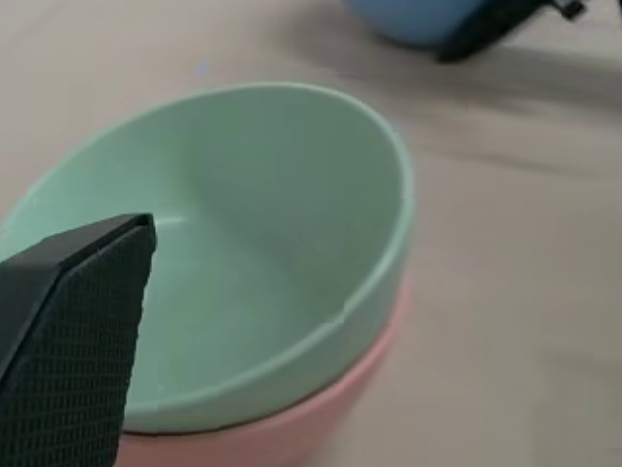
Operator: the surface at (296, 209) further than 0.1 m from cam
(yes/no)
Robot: Yes.
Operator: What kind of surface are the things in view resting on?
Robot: A pale beige, flat surface
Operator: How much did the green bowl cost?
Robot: Can't tell from the photo
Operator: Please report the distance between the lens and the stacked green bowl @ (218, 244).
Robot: 0.288 m.
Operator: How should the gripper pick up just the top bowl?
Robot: Pinch its rim gently and lift straight up so the bowl beneath stays put.
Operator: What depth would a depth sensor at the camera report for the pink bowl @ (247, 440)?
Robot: 0.190 m.
